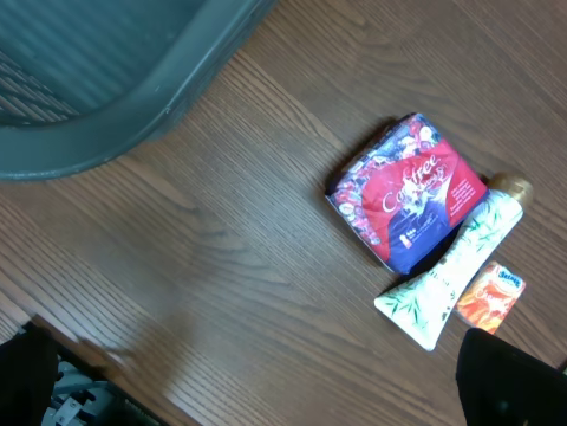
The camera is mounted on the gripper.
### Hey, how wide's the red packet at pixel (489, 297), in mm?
About 50 millimetres across.

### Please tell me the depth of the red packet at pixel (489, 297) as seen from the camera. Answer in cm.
Close to 42.7 centimetres.

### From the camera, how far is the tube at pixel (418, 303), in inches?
15.9 inches from the camera.

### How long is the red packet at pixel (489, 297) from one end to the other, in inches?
I'd say 2.9 inches.

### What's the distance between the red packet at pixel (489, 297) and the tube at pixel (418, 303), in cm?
That's roughly 9.3 centimetres.

